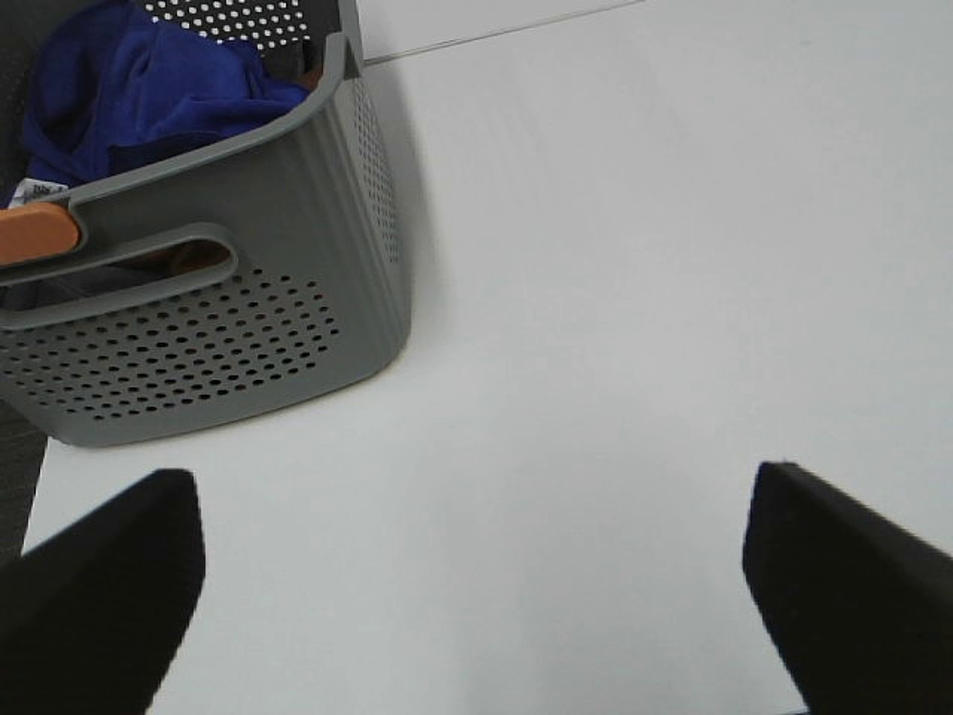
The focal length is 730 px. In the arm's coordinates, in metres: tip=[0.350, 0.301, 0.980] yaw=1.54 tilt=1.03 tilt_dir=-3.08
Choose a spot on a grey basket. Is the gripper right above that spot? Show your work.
Grey basket: pixel (262, 331)
Where the gripper would land: below the picture
Gap right in the picture ≈ -0.137 m
Gap up in the picture ≈ 0.186 m
Picture right, in the arm's axes = (cos(yaw), sin(yaw)) = (cos(1.54), sin(1.54)) = (0.031, 1.000)
Picture up, in the arm's axes = (-sin(yaw), cos(yaw)) = (-1.000, 0.031)
Move = gap right * picture right + gap up * picture up = -0.137 * (0.031, 1.000) + 0.186 * (-1.000, 0.031) = (-0.190, -0.131) m
New position = tip + move = (0.350, 0.301) + (-0.190, -0.131) = (0.160, 0.170) m
Length of the move = sqrt((-0.190)^2 + (-0.131)^2) = 0.231 m
Lined up (within 0.02 m)? 0.231 >= 0.02, so no
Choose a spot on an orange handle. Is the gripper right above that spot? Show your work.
Orange handle: pixel (40, 230)
Where the gripper would land: below the picture
Gap right in the picture ≈ -0.187 m
Gap up in the picture ≈ 0.164 m
Picture right, in the arm's axes = (cos(yaw), sin(yaw)) = (cos(1.54), sin(1.54)) = (0.031, 1.000)
Picture up, in the arm's axes = (-sin(yaw), cos(yaw)) = (-1.000, 0.031)
Move = gap right * picture right + gap up * picture up = -0.187 * (0.031, 1.000) + 0.164 * (-1.000, 0.031) = (-0.170, -0.182) m
New position = tip + move = (0.350, 0.301) + (-0.170, -0.182) = (0.180, 0.119) m
Length of the move = sqrt((-0.170)^2 + (-0.182)^2) = 0.249 m
Lined up (within 0.02 m)? 0.249 >= 0.02, so no
